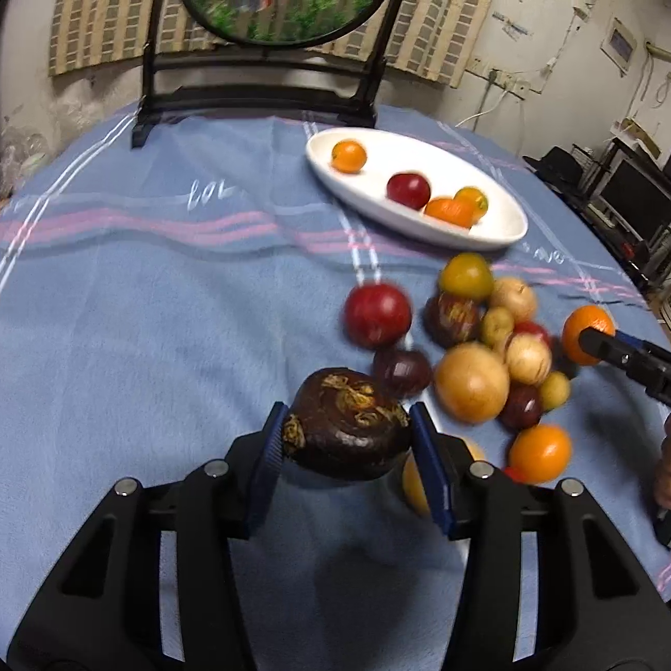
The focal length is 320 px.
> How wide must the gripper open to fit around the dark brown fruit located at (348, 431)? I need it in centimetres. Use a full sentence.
The width across the dark brown fruit located at (348, 431) works out to 4.4 cm.
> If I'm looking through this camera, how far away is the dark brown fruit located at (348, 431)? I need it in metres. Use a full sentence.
The z-distance from the camera to the dark brown fruit located at (348, 431) is 0.101 m.
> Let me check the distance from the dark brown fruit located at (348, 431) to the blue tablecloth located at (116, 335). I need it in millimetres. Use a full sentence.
The vector from the dark brown fruit located at (348, 431) to the blue tablecloth located at (116, 335) has a length of 139 mm.
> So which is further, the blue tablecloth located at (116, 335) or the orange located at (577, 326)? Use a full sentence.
In this photo, of the blue tablecloth located at (116, 335) and the orange located at (577, 326), the more distant one is the orange.
